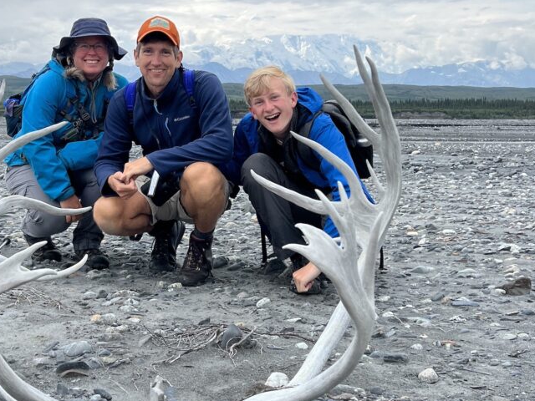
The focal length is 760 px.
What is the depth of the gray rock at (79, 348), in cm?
486.3
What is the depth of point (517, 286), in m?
6.039
